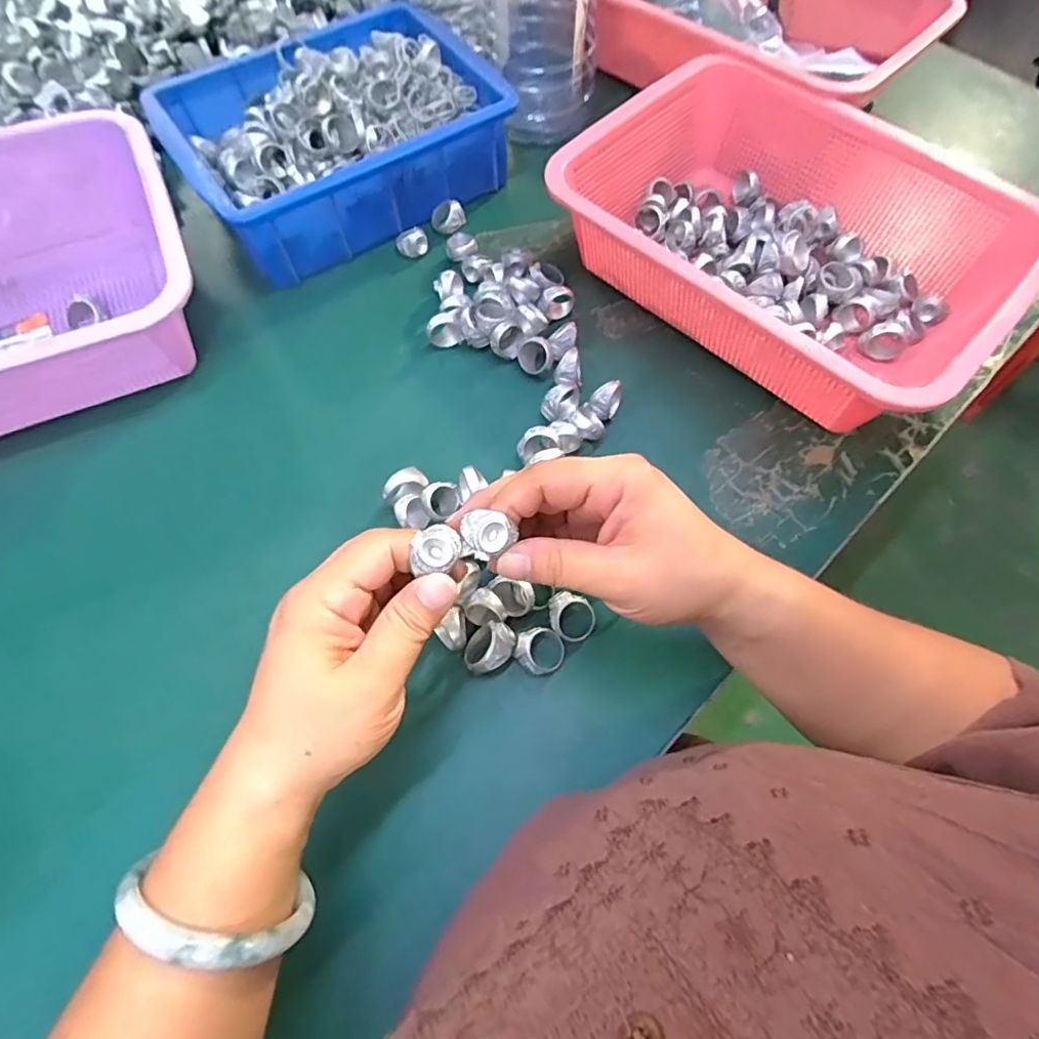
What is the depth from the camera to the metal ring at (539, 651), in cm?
33.2
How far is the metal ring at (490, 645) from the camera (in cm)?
33.0
